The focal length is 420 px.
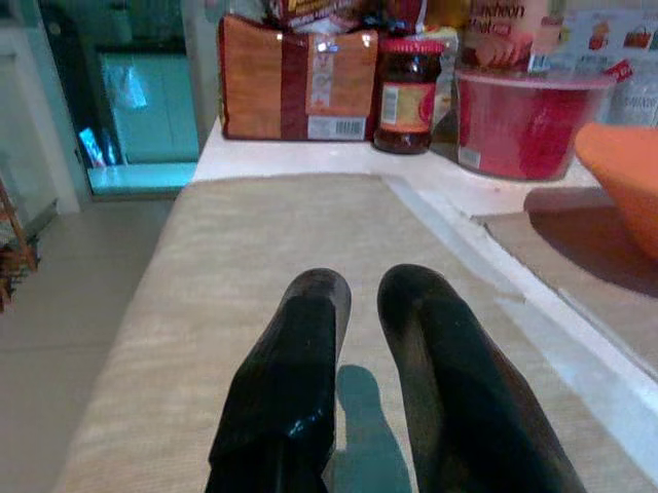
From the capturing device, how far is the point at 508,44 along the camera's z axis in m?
0.38

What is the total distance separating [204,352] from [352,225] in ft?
0.47

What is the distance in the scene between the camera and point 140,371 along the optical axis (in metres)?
0.16

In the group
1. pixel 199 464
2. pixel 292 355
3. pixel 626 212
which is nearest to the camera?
pixel 292 355

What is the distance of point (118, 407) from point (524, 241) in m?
0.24

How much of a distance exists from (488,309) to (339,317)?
144 mm

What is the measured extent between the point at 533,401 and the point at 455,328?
16mm

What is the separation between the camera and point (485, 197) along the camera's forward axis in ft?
1.12

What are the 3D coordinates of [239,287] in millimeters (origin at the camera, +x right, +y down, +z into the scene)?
(-49, 21, 214)

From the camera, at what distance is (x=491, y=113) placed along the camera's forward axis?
0.36 m

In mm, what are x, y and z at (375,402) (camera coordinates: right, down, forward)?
(15, 57, 152)

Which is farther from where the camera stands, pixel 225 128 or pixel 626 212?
pixel 225 128

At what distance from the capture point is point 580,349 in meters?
0.18

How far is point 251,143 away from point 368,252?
0.27 meters

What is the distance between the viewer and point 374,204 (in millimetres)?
316

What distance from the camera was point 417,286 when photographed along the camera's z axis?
90 millimetres

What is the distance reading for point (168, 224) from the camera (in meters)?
0.28

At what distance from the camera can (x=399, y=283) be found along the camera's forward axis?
0.10 m

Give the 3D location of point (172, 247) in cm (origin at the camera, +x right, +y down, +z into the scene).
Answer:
(-9.7, 0.1, 24.7)

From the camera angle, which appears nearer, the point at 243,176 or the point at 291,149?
the point at 243,176

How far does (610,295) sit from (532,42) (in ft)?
0.84

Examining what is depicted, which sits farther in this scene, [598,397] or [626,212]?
[626,212]

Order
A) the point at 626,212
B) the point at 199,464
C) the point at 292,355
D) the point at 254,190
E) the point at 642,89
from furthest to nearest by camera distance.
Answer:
the point at 642,89 → the point at 254,190 → the point at 626,212 → the point at 199,464 → the point at 292,355
